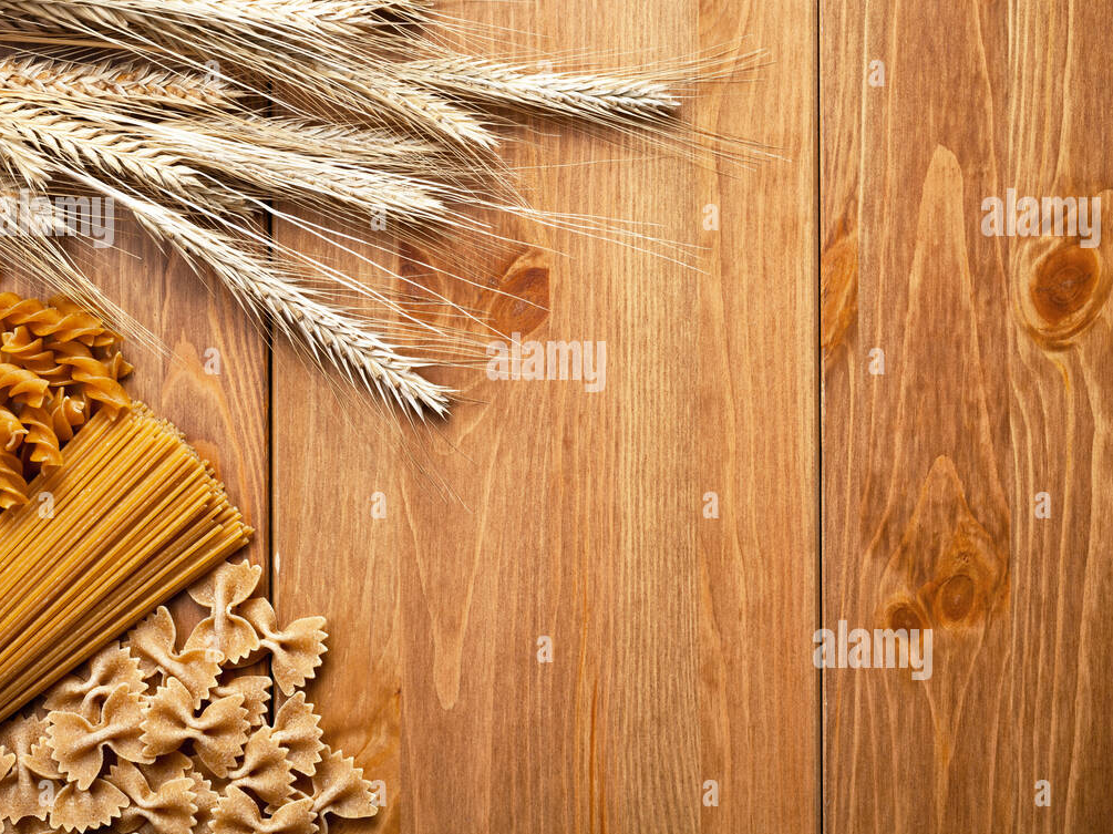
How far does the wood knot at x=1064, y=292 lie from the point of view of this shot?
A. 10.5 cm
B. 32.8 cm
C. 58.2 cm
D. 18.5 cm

B. 32.8 cm

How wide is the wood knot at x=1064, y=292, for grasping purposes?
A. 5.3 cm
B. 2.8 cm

B. 2.8 cm

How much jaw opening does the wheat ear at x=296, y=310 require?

1.5 cm.

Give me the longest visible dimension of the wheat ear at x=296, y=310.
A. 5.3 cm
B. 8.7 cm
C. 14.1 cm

C. 14.1 cm

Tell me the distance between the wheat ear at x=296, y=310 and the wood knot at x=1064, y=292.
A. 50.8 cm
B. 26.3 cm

B. 26.3 cm

